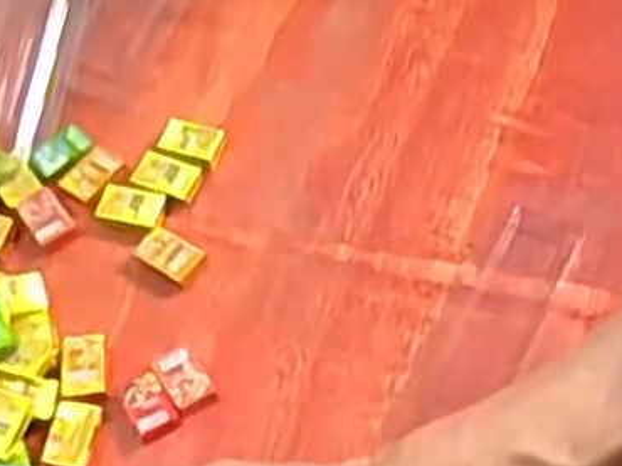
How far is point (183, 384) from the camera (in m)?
0.44
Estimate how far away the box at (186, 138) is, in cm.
49.2
